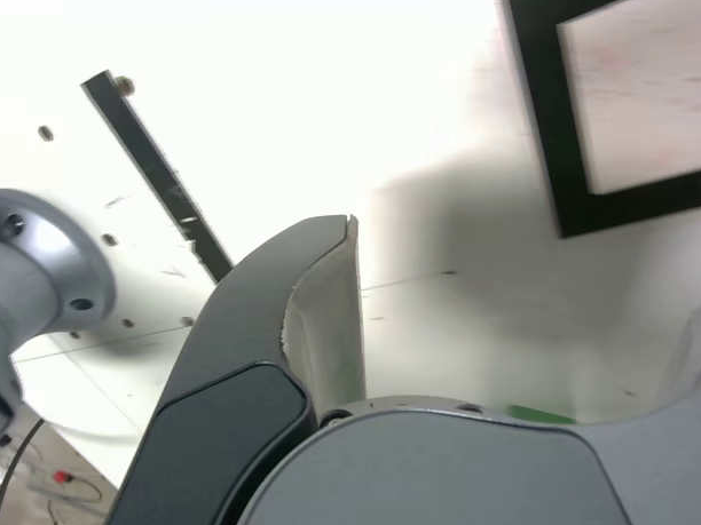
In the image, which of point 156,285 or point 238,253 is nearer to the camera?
point 238,253

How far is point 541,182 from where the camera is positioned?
19.2 centimetres

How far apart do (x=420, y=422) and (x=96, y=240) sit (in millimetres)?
275

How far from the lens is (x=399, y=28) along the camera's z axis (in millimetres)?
173

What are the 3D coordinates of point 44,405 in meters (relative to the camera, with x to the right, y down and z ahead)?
(-0.284, 0.133, 0.412)

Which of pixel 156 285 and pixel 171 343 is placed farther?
pixel 171 343

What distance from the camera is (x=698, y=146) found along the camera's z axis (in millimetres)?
171

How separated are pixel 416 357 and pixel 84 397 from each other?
0.30 m

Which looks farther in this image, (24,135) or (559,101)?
(24,135)

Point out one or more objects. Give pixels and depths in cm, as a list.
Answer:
- strip (163, 176): 23.8 cm

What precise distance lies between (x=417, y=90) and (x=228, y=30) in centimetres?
8.4

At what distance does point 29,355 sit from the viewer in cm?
36.9

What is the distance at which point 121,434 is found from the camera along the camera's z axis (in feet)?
1.33

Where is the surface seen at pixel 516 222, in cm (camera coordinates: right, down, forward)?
(7.6, -1.8, 20.5)

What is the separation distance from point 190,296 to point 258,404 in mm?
232

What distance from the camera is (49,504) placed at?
2319mm

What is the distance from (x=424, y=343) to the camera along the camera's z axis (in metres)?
0.26

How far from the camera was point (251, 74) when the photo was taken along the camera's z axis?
197 millimetres
